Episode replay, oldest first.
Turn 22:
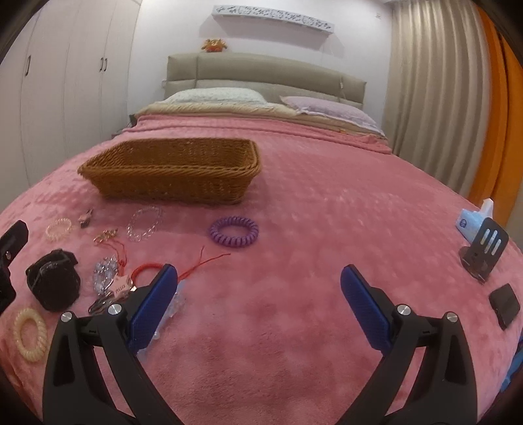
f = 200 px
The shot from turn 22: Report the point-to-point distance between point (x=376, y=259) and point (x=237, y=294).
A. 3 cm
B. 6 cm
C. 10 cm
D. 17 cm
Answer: D.
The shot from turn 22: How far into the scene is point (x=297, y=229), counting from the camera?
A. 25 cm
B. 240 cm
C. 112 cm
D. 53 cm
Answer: A.
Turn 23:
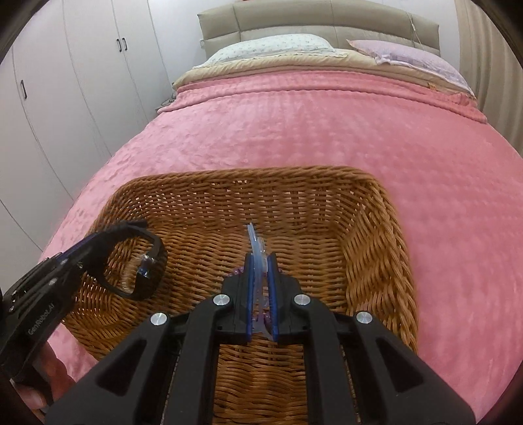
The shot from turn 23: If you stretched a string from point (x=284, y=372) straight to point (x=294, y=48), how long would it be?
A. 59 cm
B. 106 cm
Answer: B.
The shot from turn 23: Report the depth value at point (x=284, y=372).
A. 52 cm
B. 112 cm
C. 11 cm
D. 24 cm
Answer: C.
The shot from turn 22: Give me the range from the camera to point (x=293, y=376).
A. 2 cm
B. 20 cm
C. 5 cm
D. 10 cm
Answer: D.
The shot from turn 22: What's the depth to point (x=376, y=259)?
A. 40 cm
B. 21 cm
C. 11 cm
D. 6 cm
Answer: B.
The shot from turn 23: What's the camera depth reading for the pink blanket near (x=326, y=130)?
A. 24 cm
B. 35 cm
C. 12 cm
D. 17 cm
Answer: B.
